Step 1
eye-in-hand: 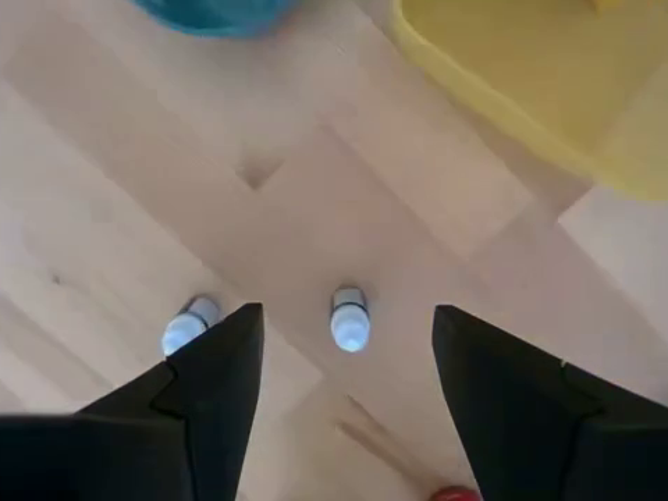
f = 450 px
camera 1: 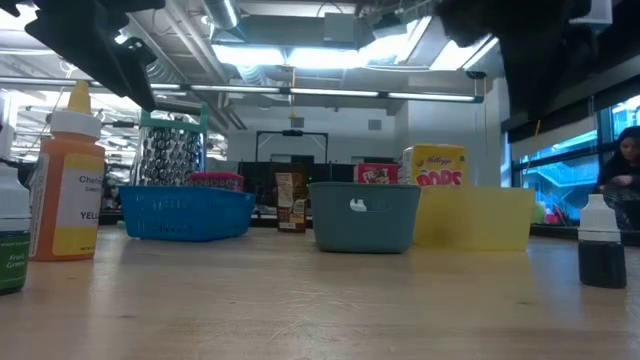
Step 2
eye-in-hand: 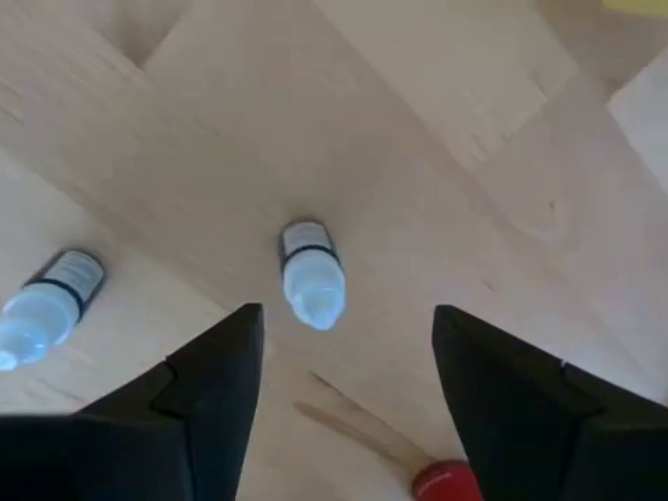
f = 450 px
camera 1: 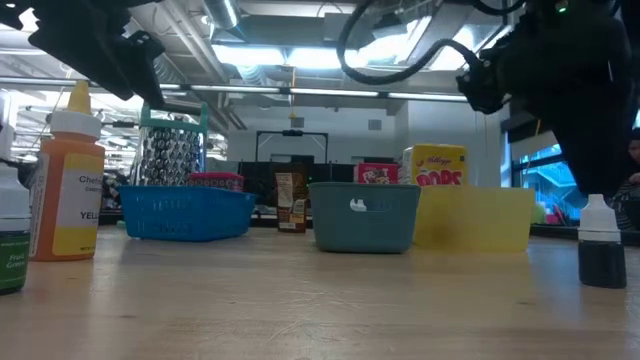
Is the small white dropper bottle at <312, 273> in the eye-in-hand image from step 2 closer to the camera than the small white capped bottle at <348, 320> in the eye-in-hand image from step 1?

Yes

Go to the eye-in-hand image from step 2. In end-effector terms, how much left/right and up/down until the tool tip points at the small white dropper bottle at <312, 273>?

Left 10 millimeters, up 6 millimeters

